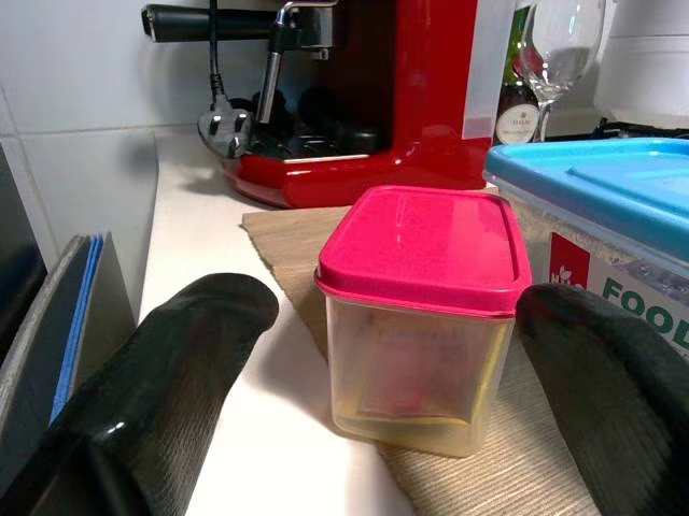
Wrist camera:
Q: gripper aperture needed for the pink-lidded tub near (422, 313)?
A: 5 cm
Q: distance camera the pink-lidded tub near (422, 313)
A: 12 cm
